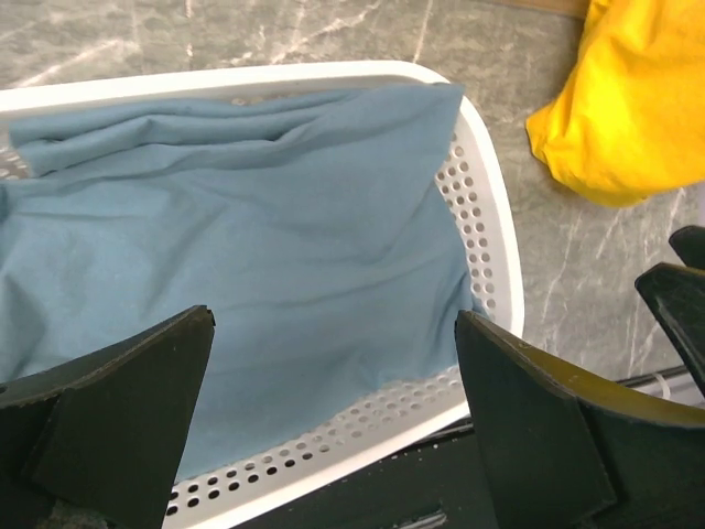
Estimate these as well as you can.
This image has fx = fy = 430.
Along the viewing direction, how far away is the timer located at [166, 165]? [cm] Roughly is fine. No timer in view, so I can't say.
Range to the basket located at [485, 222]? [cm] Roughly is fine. I'd estimate 32 cm.
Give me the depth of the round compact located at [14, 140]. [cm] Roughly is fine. I can't spot any round compact.
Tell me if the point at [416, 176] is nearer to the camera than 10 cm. No
